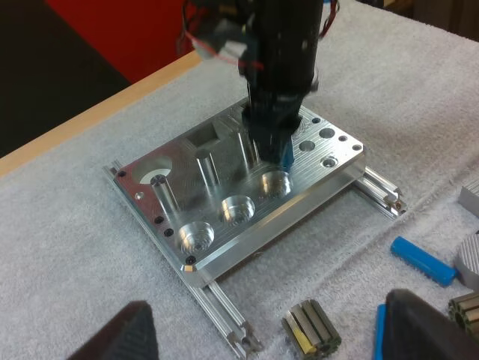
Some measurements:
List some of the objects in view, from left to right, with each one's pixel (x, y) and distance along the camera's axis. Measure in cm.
grooved metal cylinder: [159, 184], 44.8 cm
grooved metal cylinder: [205, 161], 46.4 cm
silver metal block: [207, 199], 47.8 cm
grooved metal cylinder: [309, 328], 39.1 cm
blue cylinder: [444, 274], 42.6 cm

